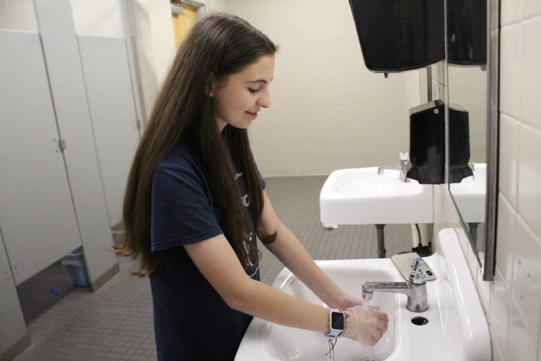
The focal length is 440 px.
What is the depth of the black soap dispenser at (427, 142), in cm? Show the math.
Endpoints: (425, 103), (425, 184)
Physical span ≈ 22.2 cm
Apparent span = 184 - 103 = 81 px
Distance from the camera = focal length * physical span / apparent span = 440 * 22.2 / 81 = 120.6 cm
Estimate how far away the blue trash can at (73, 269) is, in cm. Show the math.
Endpoints: (77, 248), (84, 287)
Physical span ≈ 28.0 cm
Apparent span = sqrt((84 - 77)^2 + (287 - 248)^2) = 40 px
Distance from the camera = focal length * physical span / apparent span = 440 * 28.0 / 40 = 308.0 cm
